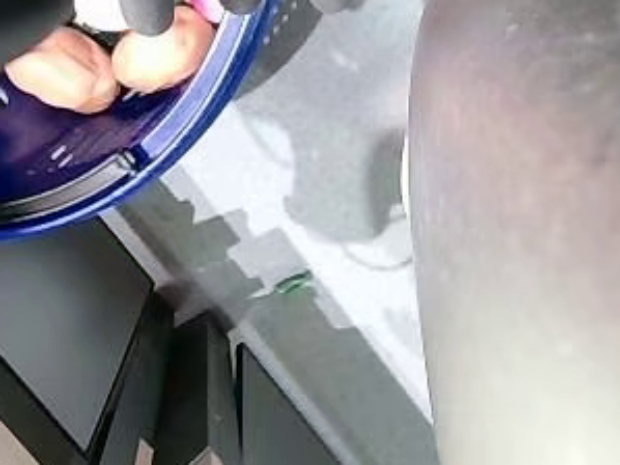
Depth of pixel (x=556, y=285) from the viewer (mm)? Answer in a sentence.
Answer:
Pixel (x=556, y=285) appears at a camera distance of 64 mm.
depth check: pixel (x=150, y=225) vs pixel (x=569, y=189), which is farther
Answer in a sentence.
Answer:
Out of pixel (x=150, y=225) and pixel (x=569, y=189), the one further from the camera is pixel (x=150, y=225).
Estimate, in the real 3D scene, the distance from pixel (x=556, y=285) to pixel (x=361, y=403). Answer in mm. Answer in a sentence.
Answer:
The Euclidean distance from pixel (x=556, y=285) to pixel (x=361, y=403) measures 867 mm.
